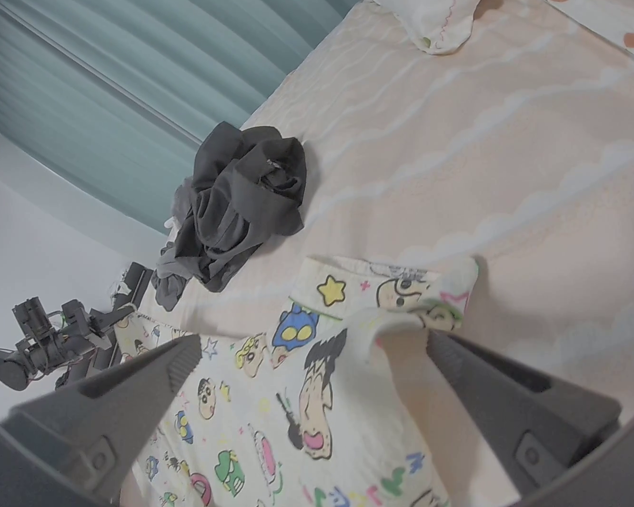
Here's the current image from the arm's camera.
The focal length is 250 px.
Find the distance between point column 271, row 56 and the camera. [cm]
100 cm
Tell me the distance from the viewpoint to point column 389, row 141. [cm]
23 cm
farther from camera: point column 105, row 206 than point column 134, row 65? (Y/N)
Y
What's the distance to point column 245, row 95 from the camera position? [cm]
119 cm
Please compare point column 332, row 231 and point column 493, row 309 and say which is nearer to the camera.
point column 493, row 309
